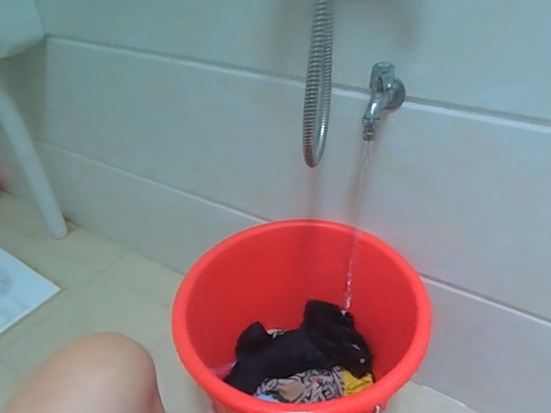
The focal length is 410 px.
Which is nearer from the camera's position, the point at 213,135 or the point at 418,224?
the point at 418,224

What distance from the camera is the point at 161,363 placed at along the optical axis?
0.890 meters

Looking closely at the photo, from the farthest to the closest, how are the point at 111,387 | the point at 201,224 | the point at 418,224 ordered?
the point at 201,224, the point at 418,224, the point at 111,387

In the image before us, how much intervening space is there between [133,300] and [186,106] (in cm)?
51.0

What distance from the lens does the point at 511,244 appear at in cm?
57.5

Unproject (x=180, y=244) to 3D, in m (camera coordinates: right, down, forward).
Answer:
(-0.359, 0.145, 1.548)

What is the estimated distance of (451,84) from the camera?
0.515 meters

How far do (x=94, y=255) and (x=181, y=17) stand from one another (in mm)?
751

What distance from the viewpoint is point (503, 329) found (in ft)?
2.248

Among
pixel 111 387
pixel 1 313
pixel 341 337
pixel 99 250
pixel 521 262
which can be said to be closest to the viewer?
pixel 111 387

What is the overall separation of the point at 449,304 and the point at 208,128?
0.761 m

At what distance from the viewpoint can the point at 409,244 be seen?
2.244 feet

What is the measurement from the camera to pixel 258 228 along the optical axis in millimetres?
716

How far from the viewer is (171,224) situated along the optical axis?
1468mm

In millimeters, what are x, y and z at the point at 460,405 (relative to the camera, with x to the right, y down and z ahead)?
(369, 397, 819)

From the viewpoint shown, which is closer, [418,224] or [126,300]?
[418,224]

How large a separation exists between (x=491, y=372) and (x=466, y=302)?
0.169 meters

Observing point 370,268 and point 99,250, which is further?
point 99,250

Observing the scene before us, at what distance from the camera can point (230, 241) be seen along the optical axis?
689 millimetres

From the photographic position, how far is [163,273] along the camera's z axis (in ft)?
3.609

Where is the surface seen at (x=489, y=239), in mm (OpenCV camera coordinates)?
(310, 48, 593)

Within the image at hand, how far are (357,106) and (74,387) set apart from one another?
50.5 centimetres

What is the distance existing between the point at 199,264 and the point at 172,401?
0.414m
